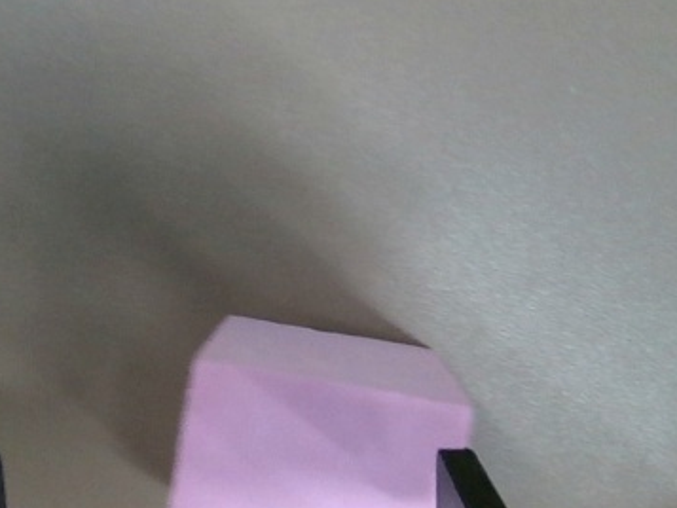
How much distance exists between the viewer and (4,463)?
22.2 centimetres

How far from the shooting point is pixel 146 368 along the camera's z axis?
0.725 feet

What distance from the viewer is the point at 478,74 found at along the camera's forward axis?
0.217 meters

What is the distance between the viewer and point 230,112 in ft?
0.709

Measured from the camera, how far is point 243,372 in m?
0.162

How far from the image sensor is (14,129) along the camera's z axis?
215 mm

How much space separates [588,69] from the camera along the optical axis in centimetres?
21.8

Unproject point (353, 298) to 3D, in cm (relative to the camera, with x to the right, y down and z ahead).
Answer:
(0.4, 1.3, 22.1)

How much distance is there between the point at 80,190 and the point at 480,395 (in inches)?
5.28

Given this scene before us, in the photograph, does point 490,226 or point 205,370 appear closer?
point 205,370

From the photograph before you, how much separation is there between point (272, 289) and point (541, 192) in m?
0.084

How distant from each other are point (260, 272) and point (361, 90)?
0.203ft

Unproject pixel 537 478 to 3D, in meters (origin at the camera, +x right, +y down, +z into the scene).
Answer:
(0.058, 0.065, 0.226)

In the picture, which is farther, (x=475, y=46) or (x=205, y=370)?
(x=475, y=46)

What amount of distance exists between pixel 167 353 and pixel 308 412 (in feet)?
0.240

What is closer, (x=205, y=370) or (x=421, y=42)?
(x=205, y=370)

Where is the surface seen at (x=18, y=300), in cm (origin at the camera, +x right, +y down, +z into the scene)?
(-9.8, 1.4, 21.9)

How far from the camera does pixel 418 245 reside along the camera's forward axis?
22.0cm

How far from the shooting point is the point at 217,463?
164 millimetres

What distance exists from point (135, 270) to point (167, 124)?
0.045 meters
